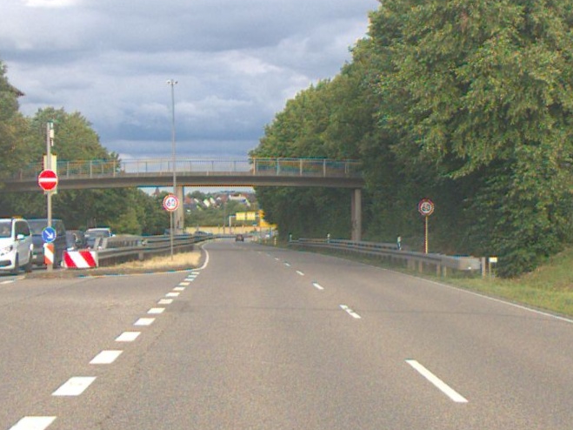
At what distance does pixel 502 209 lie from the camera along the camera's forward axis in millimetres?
47593

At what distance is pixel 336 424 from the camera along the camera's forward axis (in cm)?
1112

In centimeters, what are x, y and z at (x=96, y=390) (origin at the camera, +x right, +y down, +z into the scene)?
(-179, 157, 1318)

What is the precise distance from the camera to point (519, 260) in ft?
157

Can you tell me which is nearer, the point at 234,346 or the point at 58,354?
the point at 58,354

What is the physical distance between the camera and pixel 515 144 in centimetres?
4720

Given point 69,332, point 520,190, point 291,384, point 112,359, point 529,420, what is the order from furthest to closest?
point 520,190 → point 69,332 → point 112,359 → point 291,384 → point 529,420

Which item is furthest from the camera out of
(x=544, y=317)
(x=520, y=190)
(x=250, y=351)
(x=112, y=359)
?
(x=520, y=190)

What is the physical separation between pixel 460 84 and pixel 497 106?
3.39m

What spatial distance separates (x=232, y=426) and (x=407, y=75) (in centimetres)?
3774

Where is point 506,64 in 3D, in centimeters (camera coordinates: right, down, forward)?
(724, -471, 4618)

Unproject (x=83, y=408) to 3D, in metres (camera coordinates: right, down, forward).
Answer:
(-1.71, 1.56, 11.83)

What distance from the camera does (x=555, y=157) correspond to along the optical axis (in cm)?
4617

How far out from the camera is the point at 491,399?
12.9m

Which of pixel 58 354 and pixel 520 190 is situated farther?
pixel 520 190

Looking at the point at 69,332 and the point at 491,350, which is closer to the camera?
the point at 491,350

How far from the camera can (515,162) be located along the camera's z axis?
47291mm

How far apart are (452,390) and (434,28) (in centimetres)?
3559

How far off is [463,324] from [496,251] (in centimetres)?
2682

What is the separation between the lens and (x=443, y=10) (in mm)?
47423

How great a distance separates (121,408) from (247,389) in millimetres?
1752

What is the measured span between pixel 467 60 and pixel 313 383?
34.0 meters

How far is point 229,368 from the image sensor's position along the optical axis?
15.4 m
